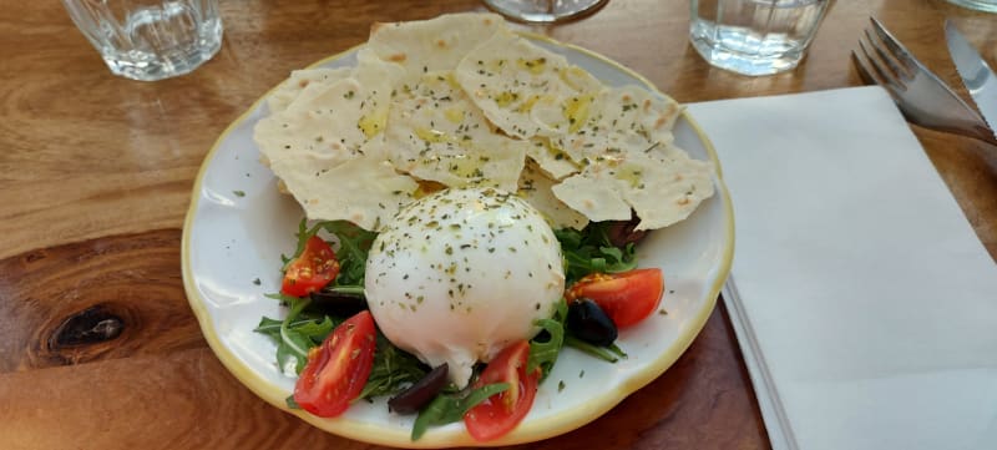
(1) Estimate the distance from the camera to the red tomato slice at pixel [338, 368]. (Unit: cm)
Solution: 44.5
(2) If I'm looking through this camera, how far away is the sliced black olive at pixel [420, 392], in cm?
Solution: 43.4
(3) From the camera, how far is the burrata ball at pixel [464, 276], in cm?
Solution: 46.2
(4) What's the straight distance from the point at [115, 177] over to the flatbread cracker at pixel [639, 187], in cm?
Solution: 29.6
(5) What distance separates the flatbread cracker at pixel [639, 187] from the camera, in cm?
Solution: 53.2
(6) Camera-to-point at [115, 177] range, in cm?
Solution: 60.1
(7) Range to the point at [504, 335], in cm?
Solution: 46.7
